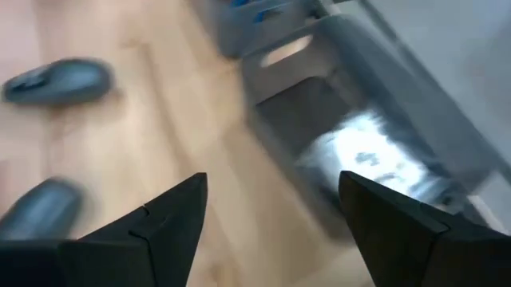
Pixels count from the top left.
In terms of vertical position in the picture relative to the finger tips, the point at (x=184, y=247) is further down.
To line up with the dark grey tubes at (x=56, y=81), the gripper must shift left.
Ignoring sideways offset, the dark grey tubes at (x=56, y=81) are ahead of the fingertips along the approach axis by 6.4 inches.
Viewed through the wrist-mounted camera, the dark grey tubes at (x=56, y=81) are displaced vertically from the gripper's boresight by 0.9 inches up.
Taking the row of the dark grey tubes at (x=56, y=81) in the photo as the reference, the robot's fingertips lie below it.
